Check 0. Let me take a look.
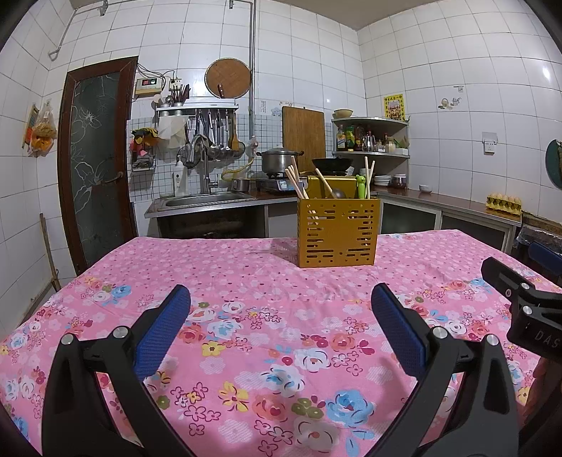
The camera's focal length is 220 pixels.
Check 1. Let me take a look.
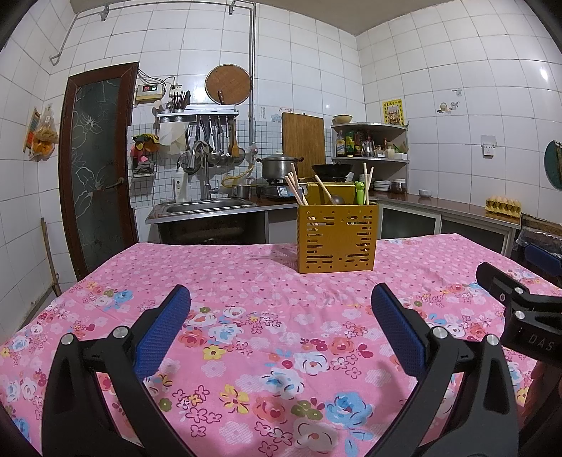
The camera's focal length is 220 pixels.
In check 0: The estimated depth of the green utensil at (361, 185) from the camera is 44 centimetres.
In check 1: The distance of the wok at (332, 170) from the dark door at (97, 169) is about 176 centimetres.
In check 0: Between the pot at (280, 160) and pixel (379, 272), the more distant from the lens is the pot at (280, 160).
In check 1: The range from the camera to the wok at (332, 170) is 156 centimetres.
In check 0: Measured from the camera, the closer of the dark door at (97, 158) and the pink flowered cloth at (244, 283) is the pink flowered cloth.
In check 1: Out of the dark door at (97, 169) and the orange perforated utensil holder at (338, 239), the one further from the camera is the dark door.
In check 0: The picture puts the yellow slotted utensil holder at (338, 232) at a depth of 40 centimetres.
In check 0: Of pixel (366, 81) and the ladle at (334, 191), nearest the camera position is the ladle at (334, 191).
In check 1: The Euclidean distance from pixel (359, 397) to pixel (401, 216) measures 151 centimetres.
